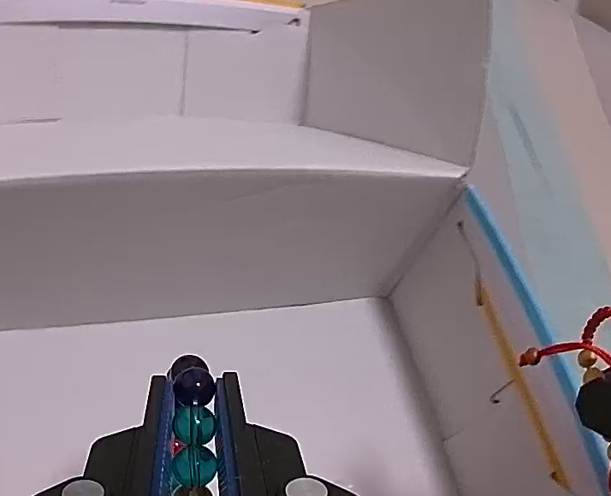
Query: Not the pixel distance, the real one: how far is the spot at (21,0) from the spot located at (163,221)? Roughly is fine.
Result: approx. 262 millimetres
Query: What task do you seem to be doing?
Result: You seem to be moving a beaded bracelet held in your gripper over a white box or tray.
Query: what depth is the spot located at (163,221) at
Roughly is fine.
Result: approx. 245 millimetres
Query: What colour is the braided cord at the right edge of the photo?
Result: Red
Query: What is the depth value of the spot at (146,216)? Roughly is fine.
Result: approx. 239 millimetres
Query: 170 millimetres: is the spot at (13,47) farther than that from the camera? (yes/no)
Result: yes
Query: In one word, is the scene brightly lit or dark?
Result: Bright
